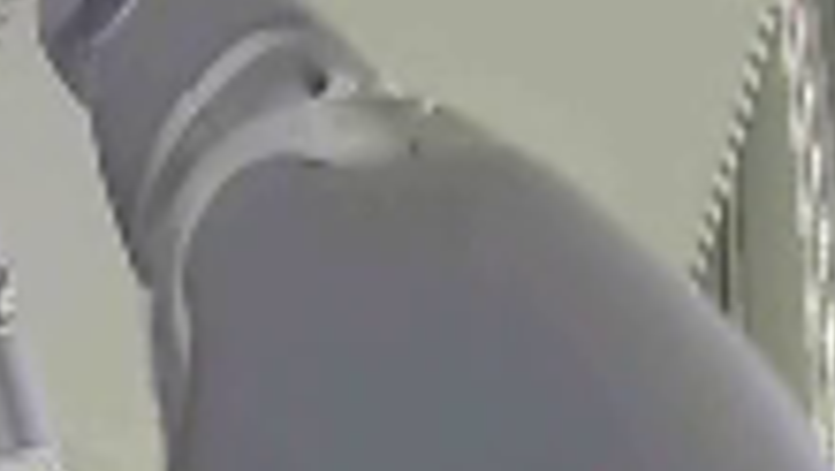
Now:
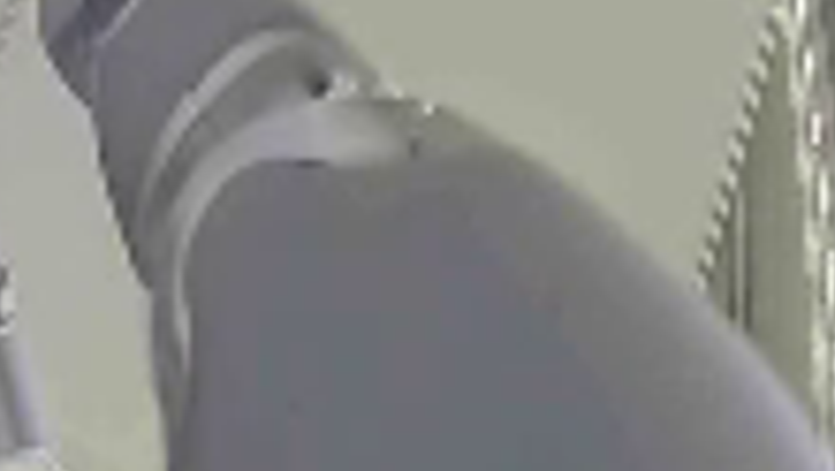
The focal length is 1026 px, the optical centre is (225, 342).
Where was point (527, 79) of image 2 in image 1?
[522, 76]
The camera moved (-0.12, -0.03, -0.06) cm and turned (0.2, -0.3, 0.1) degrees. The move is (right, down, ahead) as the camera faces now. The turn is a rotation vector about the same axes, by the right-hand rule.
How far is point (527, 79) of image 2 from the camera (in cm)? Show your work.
In image 1: (522, 76)
Lens distortion: too large to triangulate
Depth: about 143.7 cm
